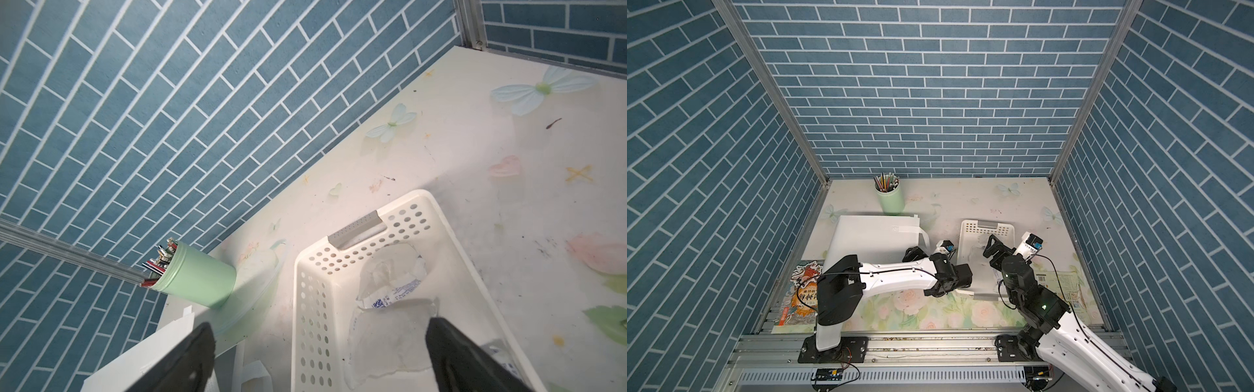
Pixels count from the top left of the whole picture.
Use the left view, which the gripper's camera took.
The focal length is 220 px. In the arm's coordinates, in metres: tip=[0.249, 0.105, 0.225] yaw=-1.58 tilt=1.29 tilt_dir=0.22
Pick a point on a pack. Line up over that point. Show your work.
Pack: pixel (390, 293)
Spot straight below the gripper: (452, 384)
Offset right in the picture ~ -0.035 m
Offset up in the picture ~ 0.087 m
Picture right, in the arm's axes = (cos(yaw), sin(yaw)) = (cos(-1.58), sin(-1.58)) = (-0.009, -1.000)
Picture up, in the arm's axes = (-sin(yaw), cos(yaw)) = (1.000, -0.009)
Move = offset right * picture right + offset up * picture up = -0.035 * (-0.009, -1.000) + 0.087 * (1.000, -0.009) = (0.087, 0.034) m
New position = tip + move = (0.249, 0.105) + (0.087, 0.034) = (0.336, 0.139) m
Distance to move = sqrt(0.087**2 + 0.034**2) = 0.093 m
Lined up before moving (within 0.02 m)? 0.093 >= 0.02, so no
